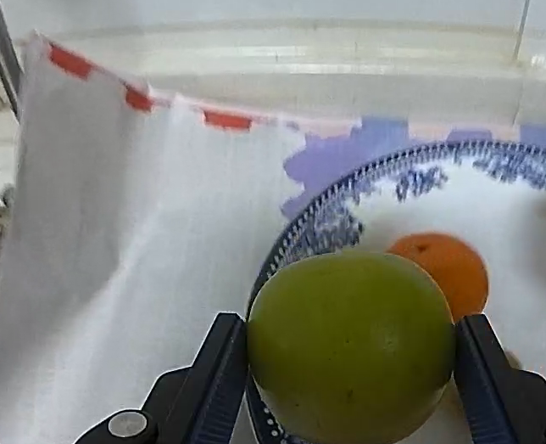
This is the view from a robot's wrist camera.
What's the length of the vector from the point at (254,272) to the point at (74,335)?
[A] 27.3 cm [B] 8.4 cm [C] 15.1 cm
[B]
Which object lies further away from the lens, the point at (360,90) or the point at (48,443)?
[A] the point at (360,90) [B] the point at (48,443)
[A]
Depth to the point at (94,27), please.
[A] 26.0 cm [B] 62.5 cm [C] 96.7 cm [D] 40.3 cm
[A]
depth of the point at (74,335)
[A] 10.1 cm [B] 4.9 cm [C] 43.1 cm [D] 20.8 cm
[D]
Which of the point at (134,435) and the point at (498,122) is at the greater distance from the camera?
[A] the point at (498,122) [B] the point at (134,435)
[A]
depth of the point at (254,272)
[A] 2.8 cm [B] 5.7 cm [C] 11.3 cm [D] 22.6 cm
[D]
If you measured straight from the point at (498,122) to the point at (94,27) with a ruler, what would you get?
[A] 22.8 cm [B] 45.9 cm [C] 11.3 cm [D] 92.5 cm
[A]
